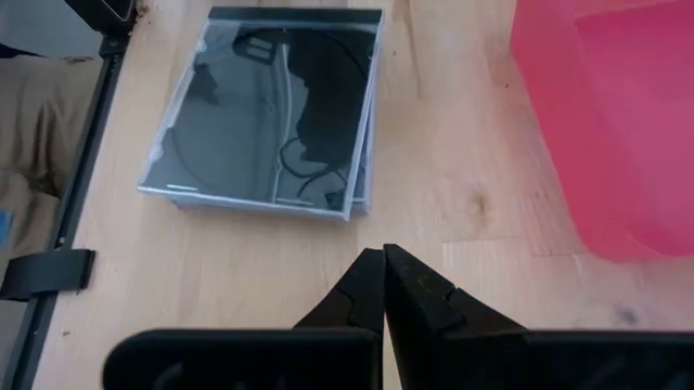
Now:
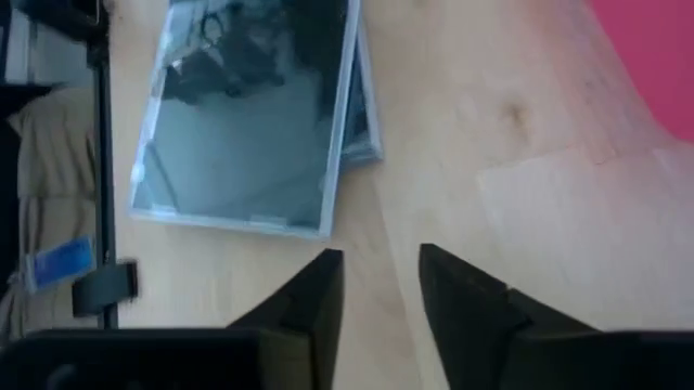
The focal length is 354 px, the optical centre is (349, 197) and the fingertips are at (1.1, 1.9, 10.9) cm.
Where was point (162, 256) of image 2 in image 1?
[128, 253]
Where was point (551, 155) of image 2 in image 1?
[501, 241]
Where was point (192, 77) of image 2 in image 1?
[219, 81]
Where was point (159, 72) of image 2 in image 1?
[188, 70]
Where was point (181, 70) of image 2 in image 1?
[210, 73]
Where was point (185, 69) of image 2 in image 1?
[214, 73]
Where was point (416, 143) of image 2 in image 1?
[399, 207]
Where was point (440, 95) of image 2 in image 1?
[425, 173]
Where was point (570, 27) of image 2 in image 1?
[529, 148]
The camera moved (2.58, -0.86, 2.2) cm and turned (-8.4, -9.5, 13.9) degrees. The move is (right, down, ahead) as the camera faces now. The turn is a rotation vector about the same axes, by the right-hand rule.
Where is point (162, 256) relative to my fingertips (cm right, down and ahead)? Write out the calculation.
In image 1: (128, 253)
Lens distortion: small
Without the rotation = (128, 253) rotated by (8.4, 9.5, -13.9) degrees = (217, 238)
Parallax in x = 217 − 162 = 55 px
Pixels from centre = 217 − 349 = -132 px
Depth = (focal length × move right − pixels from centre × move ahead) ÷ parallax = (354 × 2.58 − (-132) × 2.2) ÷ 55 = (913.32 − (-290.4)) ÷ 55 = 1203.72 ÷ 55 = 21.9 cm
Right of the camera ≈ -11.8 cm
Down from the camera ≈ 3.7 cm
Offset = (right, down, depth) − fingertips = (-11.8, 3.7, 21.9) − (1.1, 1.9, 10.9) = (-12.9, 1.8, 11.0) cm
Between the fingers? no
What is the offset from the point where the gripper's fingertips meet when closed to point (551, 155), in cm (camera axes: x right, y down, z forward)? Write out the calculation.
In image 1: (501, 241)
Lens distortion: small
Without the rotation = (501, 241) rotated by (8.4, 9.5, -13.9) degrees = (577, 142)
Parallax in x = 577 − 551 = 26 px
Pixels from centre = 577 − 349 = 228 px
Depth = (focal length × move right − pixels from centre × move ahead) ÷ parallax = (354 × 2.58 − 228 × 2.2) ÷ 26 = (913.32 − 501.6) ÷ 26 = 411.72 ÷ 26 = 15.8 cm
Right of the camera = (x − centre x) × depth ÷ focal length = (551 − 349) × 15.8 ÷ 354 = 9.0 cm
Down from the camera = (y − centre y) × depth ÷ focal length = (155 − 197) × 15.8 ÷ 354 = -1.9 cm
Offset = (right, down, depth) − fingertips = (9.0, -1.9, 15.8) − (1.1, 1.9, 10.9) = (7.9, -3.8, 4.9) cm
Between the fingers? no
